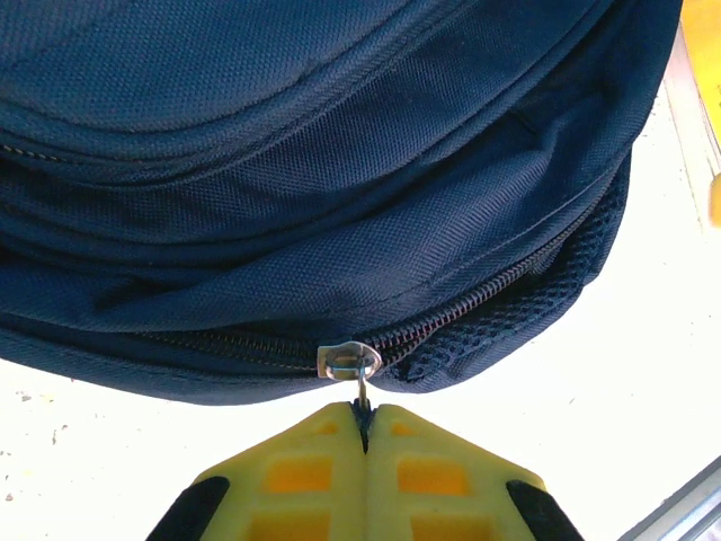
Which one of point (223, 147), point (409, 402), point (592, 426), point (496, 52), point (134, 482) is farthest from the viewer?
point (592, 426)

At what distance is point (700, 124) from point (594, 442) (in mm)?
201

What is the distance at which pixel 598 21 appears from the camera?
5.16 inches

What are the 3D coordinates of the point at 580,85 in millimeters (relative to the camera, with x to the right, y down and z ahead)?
(68, -57, 133)

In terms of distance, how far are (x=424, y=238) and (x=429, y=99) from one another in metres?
0.04

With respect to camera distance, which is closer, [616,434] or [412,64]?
[412,64]

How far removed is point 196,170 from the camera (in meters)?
0.10

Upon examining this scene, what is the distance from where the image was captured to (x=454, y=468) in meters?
0.07

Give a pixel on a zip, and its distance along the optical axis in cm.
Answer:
(473, 299), 11.8 cm

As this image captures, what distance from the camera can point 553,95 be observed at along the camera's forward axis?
13.1 cm

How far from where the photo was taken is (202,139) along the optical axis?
88 millimetres

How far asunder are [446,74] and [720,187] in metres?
0.24

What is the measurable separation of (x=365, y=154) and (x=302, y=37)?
2.9 centimetres

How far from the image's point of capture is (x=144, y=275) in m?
0.11

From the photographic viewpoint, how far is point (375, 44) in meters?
0.09

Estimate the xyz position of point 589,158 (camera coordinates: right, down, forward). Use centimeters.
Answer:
(6.6, -3.2, 12.5)

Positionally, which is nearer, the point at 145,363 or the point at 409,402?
the point at 145,363

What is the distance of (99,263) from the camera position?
0.10m
